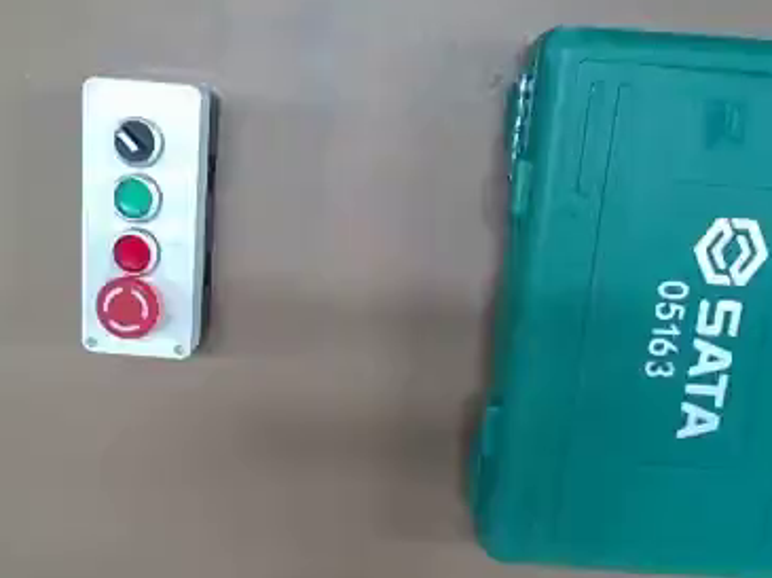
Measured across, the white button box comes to 79 millimeters.
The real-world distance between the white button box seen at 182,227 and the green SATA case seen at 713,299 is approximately 331 millimeters.
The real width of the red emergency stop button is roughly 39 millimeters.
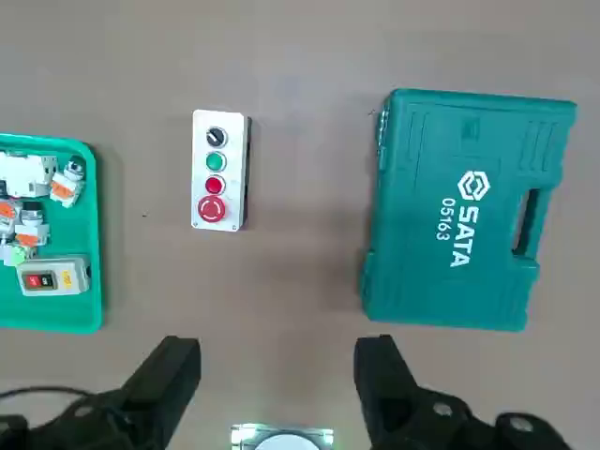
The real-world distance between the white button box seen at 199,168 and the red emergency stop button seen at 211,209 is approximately 61 millimeters.
